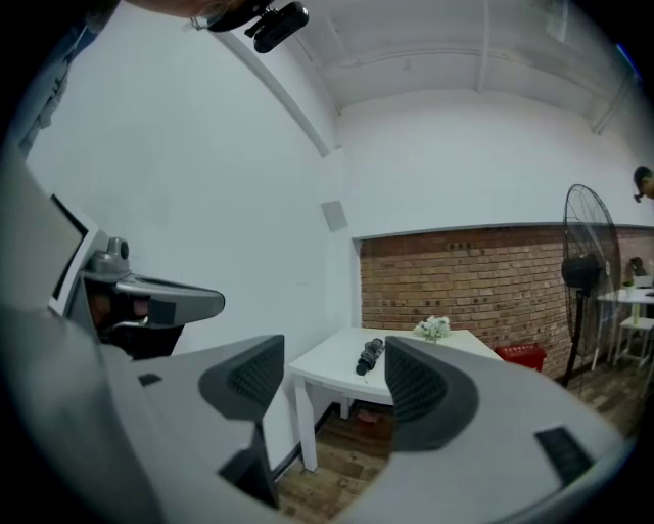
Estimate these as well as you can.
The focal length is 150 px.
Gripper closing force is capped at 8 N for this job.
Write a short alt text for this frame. A wide-angle wrist view shows gripper jaws open in front of a white table in a room with a brick wall.
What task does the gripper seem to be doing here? Reaching for the dark item on the table
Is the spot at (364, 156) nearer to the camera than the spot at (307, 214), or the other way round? the spot at (307, 214)
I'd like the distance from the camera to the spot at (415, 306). approximately 1.048 meters
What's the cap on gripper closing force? 8 N
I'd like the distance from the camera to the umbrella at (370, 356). approximately 0.490 meters
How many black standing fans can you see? One
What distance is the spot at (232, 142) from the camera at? approximately 0.453 meters
